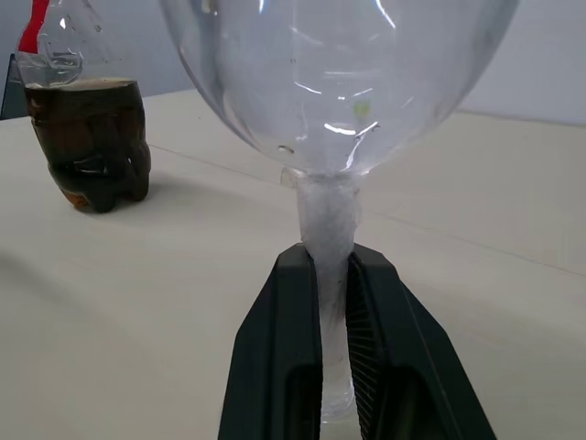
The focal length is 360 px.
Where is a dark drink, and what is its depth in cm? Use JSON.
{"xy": [88, 123], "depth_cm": 25.4}
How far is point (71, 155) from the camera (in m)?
0.260
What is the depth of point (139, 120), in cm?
28.2
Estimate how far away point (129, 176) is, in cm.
28.3
